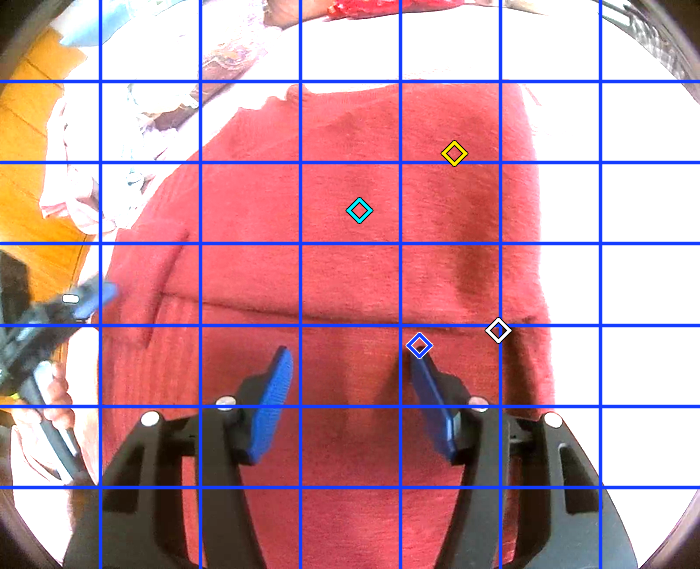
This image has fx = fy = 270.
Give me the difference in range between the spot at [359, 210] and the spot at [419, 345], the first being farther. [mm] 34
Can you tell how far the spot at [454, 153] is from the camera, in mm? 133
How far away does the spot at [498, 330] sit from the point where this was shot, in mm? 107
